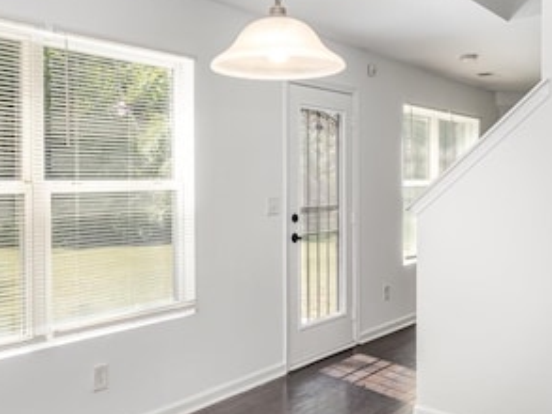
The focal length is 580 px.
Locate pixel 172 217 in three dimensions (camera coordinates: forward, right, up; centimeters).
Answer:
(341, -61, -6)

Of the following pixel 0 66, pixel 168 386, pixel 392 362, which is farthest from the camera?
pixel 392 362

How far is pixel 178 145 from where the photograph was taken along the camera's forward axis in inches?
135

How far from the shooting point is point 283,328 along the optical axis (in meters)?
4.07

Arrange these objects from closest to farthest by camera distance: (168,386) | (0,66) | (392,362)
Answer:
(0,66) → (168,386) → (392,362)

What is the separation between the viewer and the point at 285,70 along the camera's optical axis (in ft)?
6.62

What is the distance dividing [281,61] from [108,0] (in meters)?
1.41

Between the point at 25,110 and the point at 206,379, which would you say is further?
the point at 206,379

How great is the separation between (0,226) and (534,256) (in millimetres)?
2530

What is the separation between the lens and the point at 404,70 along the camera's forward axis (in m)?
5.27

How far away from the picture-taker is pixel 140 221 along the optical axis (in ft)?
10.6

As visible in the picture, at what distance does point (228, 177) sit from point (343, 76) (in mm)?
1486

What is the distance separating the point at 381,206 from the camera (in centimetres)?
507

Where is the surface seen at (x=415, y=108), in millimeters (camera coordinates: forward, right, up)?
(5561, 1339, 954)

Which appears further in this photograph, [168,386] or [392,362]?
[392,362]

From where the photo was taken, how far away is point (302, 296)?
4281 millimetres

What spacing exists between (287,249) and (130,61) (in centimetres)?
169

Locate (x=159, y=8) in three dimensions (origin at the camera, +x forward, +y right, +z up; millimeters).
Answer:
(3185, -648, 1102)

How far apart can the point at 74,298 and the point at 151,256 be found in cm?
51

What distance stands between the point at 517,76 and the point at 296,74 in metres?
4.73

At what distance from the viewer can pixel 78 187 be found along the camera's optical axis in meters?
2.92

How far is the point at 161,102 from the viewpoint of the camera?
3318 mm
